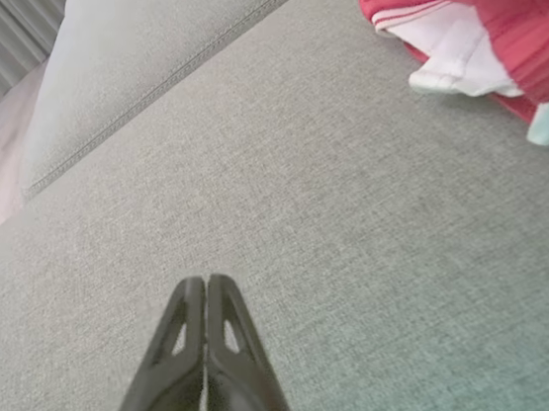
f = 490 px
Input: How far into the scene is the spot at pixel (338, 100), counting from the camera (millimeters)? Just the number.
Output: 239
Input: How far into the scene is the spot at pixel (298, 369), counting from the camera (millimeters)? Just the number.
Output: 153
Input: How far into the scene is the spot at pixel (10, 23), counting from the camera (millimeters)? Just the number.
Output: 3235
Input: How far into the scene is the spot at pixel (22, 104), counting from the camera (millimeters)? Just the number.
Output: 2800
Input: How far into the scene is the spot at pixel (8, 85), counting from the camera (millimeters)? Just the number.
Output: 3405
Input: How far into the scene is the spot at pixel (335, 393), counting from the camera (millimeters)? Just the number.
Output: 143
